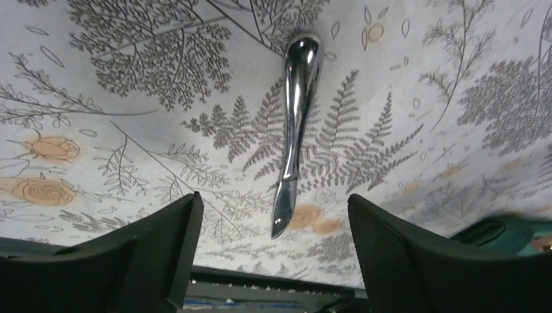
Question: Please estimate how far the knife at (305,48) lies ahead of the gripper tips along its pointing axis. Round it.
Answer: 3 cm.

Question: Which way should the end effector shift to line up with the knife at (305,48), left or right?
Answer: Right.

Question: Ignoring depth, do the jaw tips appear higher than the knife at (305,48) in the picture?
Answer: No.

